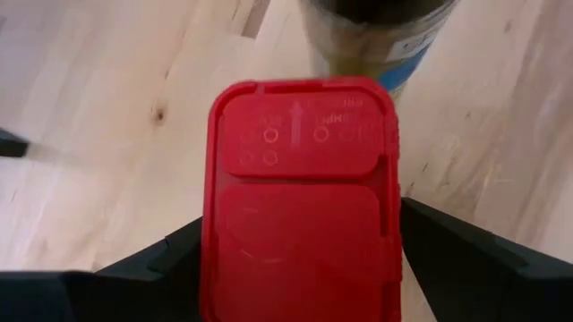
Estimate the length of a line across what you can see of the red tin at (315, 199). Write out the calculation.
True span ≈ 5.1 cm
Edge pixels: (204, 199), (398, 199)
Span in the image = 398 - 204 = 194 px
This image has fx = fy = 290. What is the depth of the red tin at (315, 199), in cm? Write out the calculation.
Depth = focal length * true span / span in the image = 290 * 5.1 / 194 = 7.6 cm
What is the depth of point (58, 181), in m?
0.178
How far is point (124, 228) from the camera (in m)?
0.168
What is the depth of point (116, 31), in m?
0.184
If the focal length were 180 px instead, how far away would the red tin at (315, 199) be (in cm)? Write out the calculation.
Depth = focal length * true span / span in the image = 180 * 5.1 / 194 = 4.7 cm
